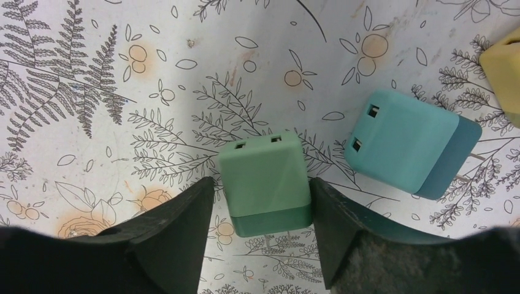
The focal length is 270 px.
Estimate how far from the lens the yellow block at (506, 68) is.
0.11 m
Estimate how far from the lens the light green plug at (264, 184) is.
0.13 m
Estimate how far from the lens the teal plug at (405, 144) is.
0.12 m
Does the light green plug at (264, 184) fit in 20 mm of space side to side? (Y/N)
N
